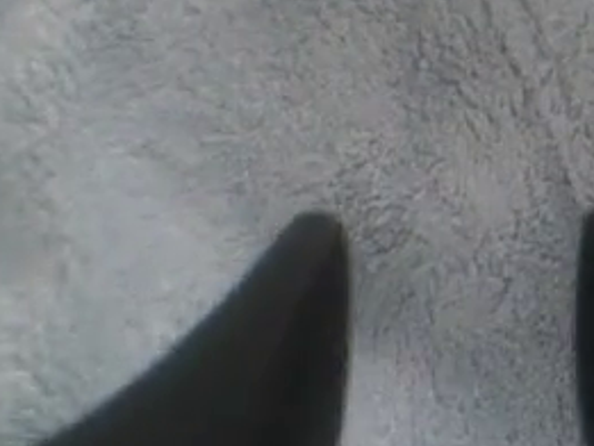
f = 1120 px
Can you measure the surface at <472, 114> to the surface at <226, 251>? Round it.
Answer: 2in.
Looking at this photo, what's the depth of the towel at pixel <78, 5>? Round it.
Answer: 8in.
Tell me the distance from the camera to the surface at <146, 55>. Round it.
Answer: 8in.
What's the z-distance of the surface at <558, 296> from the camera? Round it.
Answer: 8in.
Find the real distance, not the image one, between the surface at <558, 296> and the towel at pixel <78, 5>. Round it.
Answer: 4in.
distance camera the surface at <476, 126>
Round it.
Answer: 8in.
